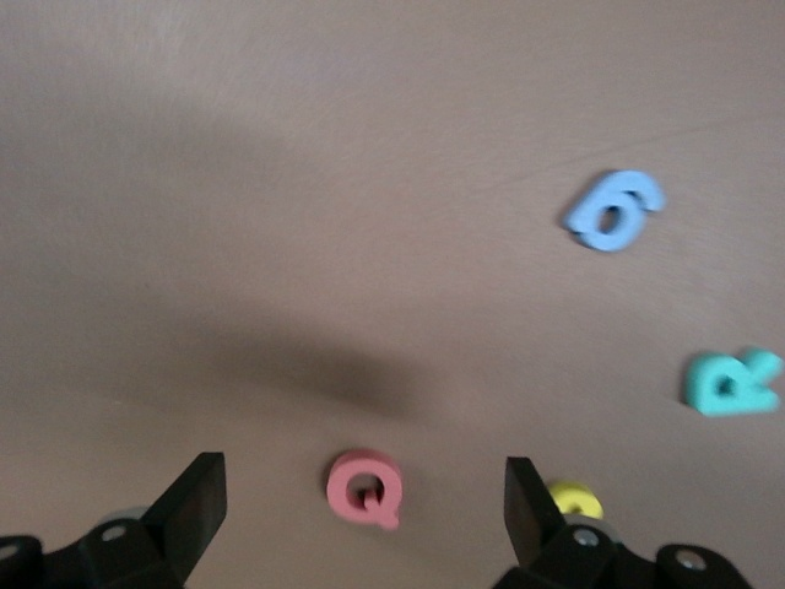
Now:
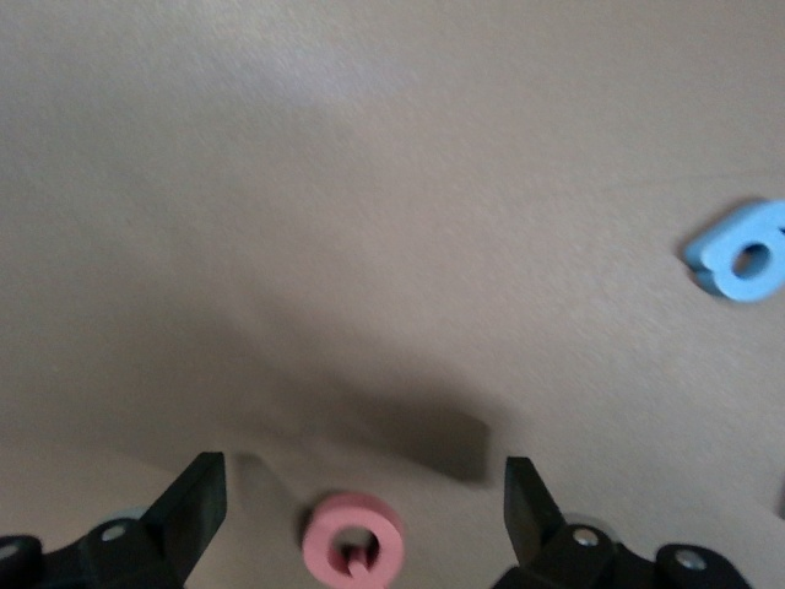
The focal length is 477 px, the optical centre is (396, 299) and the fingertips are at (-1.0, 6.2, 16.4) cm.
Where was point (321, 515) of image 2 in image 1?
[337, 469]
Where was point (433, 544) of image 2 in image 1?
[425, 476]
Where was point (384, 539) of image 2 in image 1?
[387, 480]
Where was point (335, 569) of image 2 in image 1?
[353, 507]
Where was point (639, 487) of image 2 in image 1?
[572, 405]
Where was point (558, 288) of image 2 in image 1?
[475, 265]
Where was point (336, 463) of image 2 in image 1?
[340, 430]
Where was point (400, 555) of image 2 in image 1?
[401, 489]
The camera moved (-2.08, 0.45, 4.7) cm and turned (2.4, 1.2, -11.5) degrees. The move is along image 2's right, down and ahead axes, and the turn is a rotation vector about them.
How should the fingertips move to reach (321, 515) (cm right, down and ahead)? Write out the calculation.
In image 1: (337, 469)
Lens distortion: small
Corrected for the turn = (337, 469) rotated by (-2.4, -1.2, 11.5) degrees = (290, 476)
Shift in y = 476 − 515 = -39 px
Pixels from centre = 476 − 299 = 177 px
Depth = (focal length × move down − pixels from centre × move ahead) ÷ shift = (477 × 0.45 − 177 × 4.7) ÷ (-39) = (214.65 − 831.9) ÷ (-39) = -617.25 ÷ (-39) = 15.8 cm
Right of the camera = (x − centre x) × depth ÷ focal length = (321 − 396) × 15.8 ÷ 477 = -2.5 cm
Down from the camera = (y − centre y) × depth ÷ focal length = (515 − 299) × 15.8 ÷ 477 = 7.2 cm
From the fingertips = (right, down, depth) − fingertips = (-2.5, 7.2, 15.8) − (-1.0, 6.2, 16.4) = (-1.5, 1.0, -0.6) cm
Between the fingers? yes
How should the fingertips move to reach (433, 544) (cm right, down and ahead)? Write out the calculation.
In image 1: (425, 476)
Lens distortion: small
Corrected for the turn = (425, 476) rotated by (-2.4, -1.2, 11.5) degrees = (377, 500)
Shift in x = 377 − 433 = -56 px
Pixels from centre = 377 − 396 = -19 px
Depth = (focal length × move right − pixels from centre × move ahead) ÷ shift = (477 × (-2.08) − (-19) × 4.7) ÷ (-56) = (-992.16 − (-89.3)) ÷ (-56) = -902.86 ÷ (-56) = 16.1 cm
Right of the camera = (x − centre x) × depth ÷ focal length = (433 − 396) × 16.1 ÷ 477 = 1.2 cm
Down from the camera = (y − centre y) × depth ÷ focal length = (544 − 299) × 16.1 ÷ 477 = 8.3 cm
From the fingertips = (right, down, depth) − fingertips = (1.2, 8.3, 16.1) − (-1.0, 6.2, 16.4) = (2.2, 2.1, -0.3) cm
Between the fingers? no
